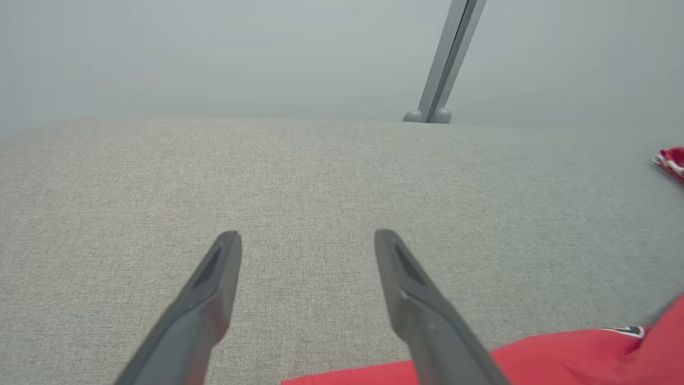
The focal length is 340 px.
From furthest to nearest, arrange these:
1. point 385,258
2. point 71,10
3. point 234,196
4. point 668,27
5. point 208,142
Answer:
point 668,27 → point 71,10 → point 208,142 → point 234,196 → point 385,258

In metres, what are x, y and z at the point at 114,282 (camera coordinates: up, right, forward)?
(-0.066, -0.165, 0.232)

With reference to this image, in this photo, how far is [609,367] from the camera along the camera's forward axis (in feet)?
0.696

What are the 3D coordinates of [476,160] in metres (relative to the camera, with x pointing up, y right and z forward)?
(0.036, 0.153, 0.400)

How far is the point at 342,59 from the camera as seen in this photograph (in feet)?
2.166

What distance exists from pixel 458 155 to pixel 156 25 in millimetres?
545

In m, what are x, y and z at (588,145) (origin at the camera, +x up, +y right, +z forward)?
(0.064, 0.336, 0.481)

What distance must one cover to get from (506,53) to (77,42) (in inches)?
32.25

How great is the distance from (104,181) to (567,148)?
1.798 feet

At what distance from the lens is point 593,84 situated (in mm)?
789

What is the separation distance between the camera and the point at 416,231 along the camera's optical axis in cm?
29.9

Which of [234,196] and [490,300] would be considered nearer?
[490,300]

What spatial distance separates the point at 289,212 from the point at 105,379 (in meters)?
0.174

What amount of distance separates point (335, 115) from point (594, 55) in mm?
561

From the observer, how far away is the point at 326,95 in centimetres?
70.8

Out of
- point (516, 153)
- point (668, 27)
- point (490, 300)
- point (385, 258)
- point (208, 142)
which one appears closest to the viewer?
point (385, 258)

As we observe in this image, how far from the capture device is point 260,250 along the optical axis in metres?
0.266

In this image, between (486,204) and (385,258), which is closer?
(385,258)

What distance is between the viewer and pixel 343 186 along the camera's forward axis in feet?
1.098

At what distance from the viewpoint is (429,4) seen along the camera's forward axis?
61.4cm

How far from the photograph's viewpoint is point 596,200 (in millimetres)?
369

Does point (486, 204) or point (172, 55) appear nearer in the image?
point (486, 204)

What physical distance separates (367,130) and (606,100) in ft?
2.334
